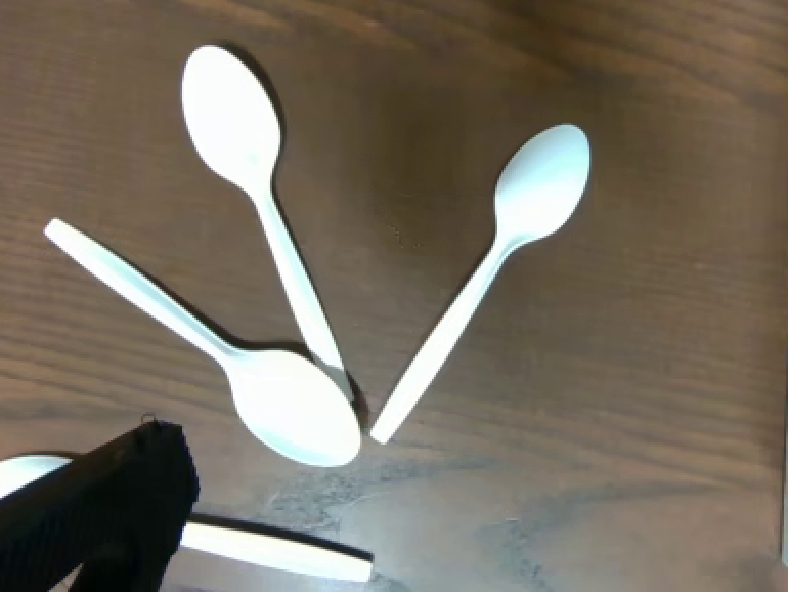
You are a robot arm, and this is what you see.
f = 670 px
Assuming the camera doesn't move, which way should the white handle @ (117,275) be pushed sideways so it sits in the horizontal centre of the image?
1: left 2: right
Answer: 2
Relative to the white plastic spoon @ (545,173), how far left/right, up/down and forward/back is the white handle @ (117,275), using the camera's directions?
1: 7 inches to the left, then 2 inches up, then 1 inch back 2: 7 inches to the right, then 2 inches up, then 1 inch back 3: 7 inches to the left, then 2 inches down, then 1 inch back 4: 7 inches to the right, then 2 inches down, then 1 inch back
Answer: 3
